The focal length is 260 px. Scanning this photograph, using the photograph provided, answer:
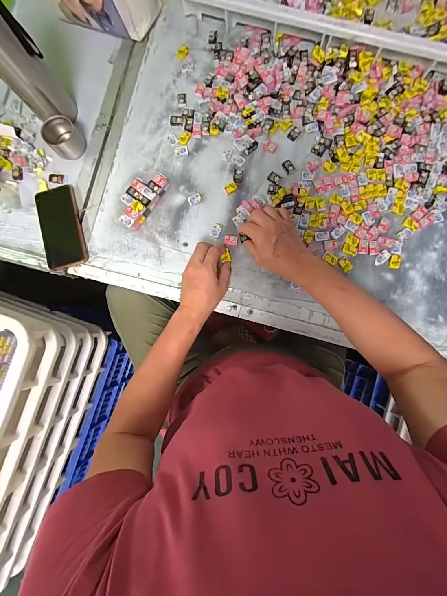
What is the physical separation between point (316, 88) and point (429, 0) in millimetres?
260

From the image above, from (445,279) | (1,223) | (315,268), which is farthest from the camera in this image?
(1,223)

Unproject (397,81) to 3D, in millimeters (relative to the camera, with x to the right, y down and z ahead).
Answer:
(327, -405, 488)

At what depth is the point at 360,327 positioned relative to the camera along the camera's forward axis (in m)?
0.388

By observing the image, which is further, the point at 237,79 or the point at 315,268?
the point at 237,79

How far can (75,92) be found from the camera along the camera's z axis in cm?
55.1

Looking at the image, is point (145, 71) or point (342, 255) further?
point (145, 71)

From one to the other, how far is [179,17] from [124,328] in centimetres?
67.7

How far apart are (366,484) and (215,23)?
809 mm

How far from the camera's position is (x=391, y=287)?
490mm

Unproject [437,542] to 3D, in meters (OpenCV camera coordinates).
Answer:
(0.138, 0.157, 0.168)

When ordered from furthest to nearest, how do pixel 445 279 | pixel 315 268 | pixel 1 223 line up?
1. pixel 1 223
2. pixel 445 279
3. pixel 315 268

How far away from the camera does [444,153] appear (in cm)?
49.3

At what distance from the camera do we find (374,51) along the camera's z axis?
495mm

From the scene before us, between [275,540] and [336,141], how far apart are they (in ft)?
1.984

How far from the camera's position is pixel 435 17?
490 millimetres

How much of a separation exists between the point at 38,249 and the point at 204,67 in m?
0.512

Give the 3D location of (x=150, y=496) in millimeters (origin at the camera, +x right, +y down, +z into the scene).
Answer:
(-65, 178, 235)

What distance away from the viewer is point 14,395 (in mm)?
434

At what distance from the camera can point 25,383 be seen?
18.60 inches

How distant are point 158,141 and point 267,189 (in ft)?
0.812

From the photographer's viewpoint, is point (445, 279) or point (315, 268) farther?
point (445, 279)

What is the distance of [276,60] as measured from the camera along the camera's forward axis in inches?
19.96
